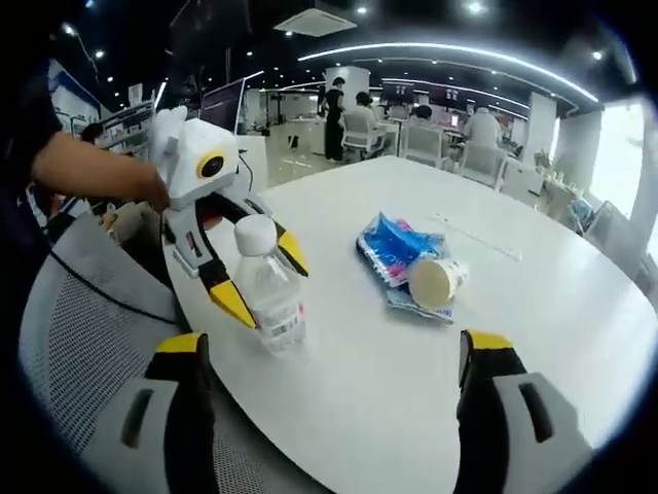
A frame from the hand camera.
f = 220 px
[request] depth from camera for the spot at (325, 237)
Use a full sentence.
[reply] The spot at (325, 237) is at a depth of 1.5 feet.
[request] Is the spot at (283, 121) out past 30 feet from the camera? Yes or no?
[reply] no
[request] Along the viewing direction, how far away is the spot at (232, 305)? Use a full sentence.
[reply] From where the picture was taken, the spot at (232, 305) is about 0.5 feet away.
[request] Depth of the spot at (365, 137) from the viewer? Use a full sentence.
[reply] Measured from the camera, the spot at (365, 137) is 8.7 feet away.
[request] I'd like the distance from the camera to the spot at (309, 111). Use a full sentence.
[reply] In camera coordinates, the spot at (309, 111) has a depth of 16.4 feet.
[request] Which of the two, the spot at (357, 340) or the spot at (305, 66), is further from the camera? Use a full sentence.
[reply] Given the spot at (357, 340) and the spot at (305, 66), the farther one from the lens is the spot at (305, 66).
